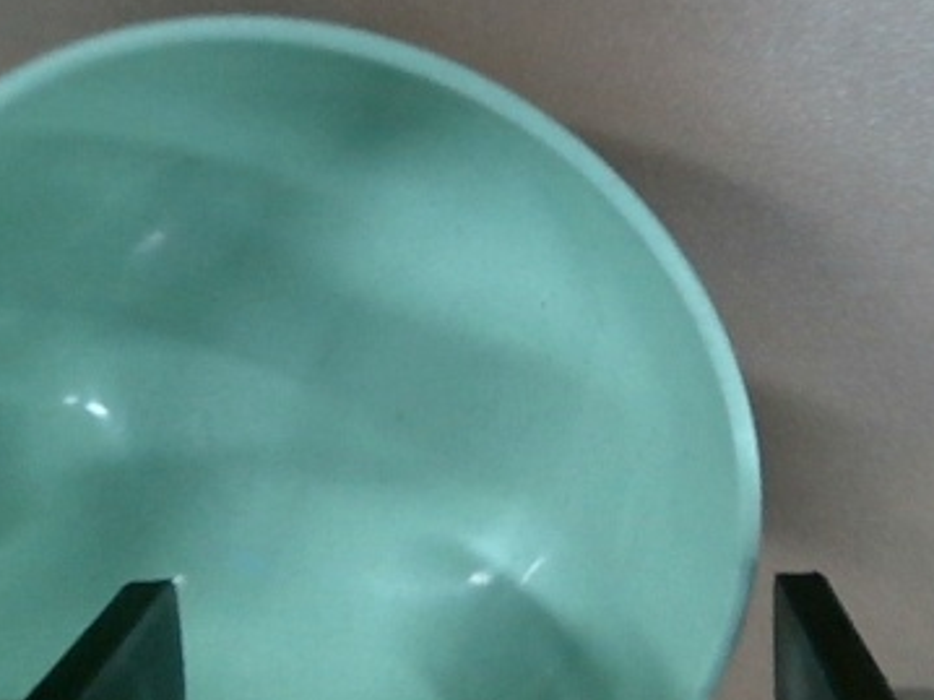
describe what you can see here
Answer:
a shiny mint green bowl sits on a brownish-grey surface, with two dark gripper fingers showing at the bottom of the view.
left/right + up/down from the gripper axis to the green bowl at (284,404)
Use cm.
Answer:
It needs 3.9 cm to the left and 2.2 cm up.
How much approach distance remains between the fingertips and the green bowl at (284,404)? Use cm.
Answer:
3.1 cm in the pointing direction.
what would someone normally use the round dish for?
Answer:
it's normally used for holding or serving food.
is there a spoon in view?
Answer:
no, there's no spoon
